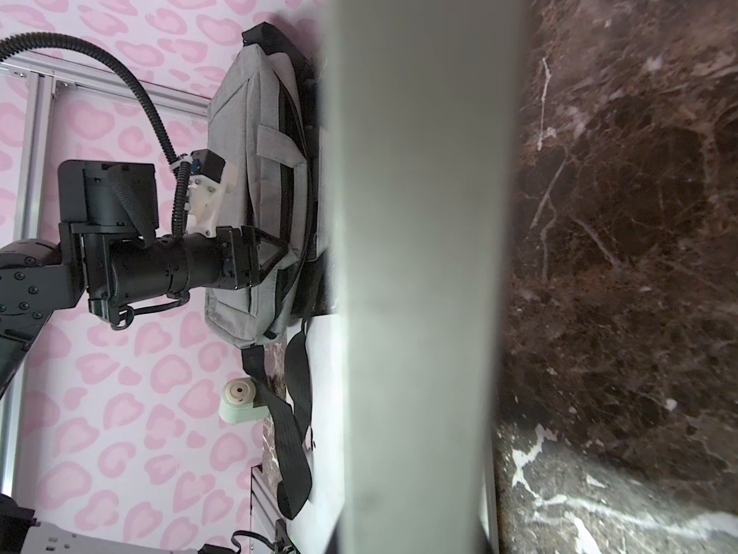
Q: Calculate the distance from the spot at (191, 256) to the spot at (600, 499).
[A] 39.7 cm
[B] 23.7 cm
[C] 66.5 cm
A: A
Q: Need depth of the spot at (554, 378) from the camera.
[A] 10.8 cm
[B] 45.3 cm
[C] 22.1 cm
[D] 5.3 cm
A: C
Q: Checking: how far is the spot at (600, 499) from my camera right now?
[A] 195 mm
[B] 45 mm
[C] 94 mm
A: A
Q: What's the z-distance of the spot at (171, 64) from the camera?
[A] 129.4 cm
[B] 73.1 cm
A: B
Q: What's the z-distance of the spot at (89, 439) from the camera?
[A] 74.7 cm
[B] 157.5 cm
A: A
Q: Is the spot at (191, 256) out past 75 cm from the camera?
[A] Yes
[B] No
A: B
